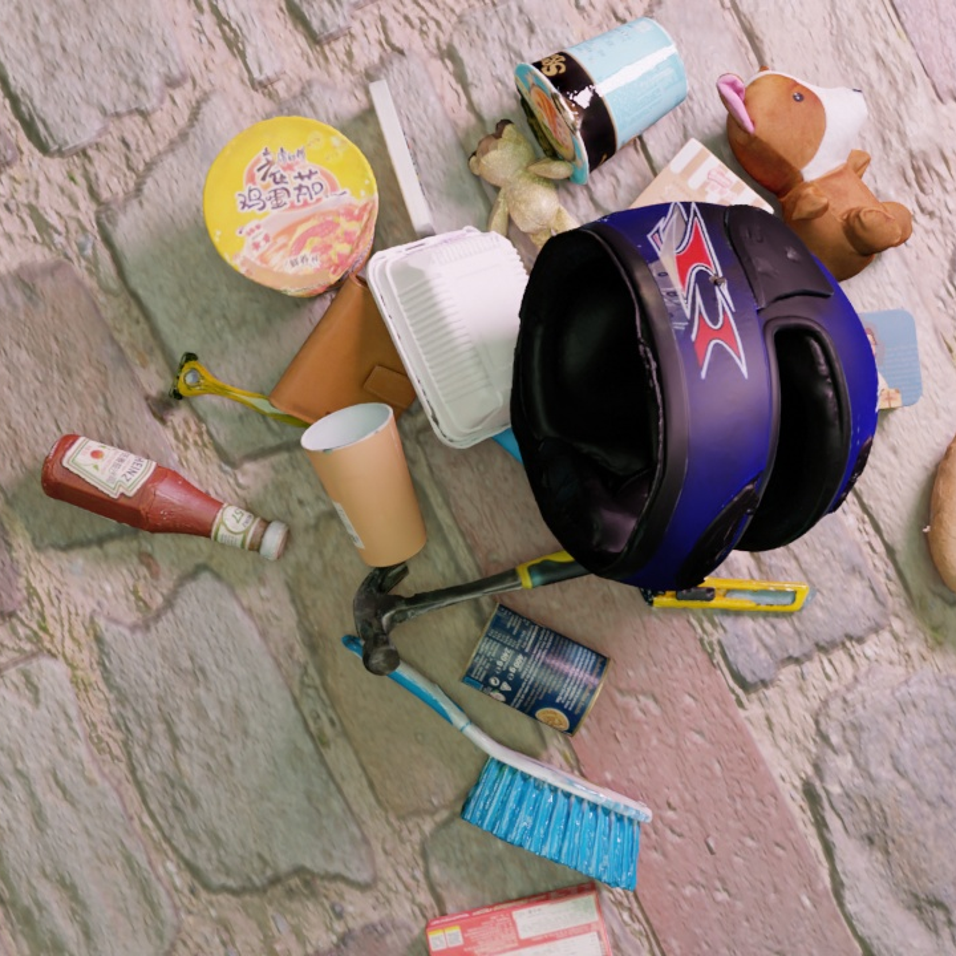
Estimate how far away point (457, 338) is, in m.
0.975
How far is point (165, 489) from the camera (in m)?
1.003
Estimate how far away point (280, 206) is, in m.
0.960
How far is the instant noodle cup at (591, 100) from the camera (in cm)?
103.4
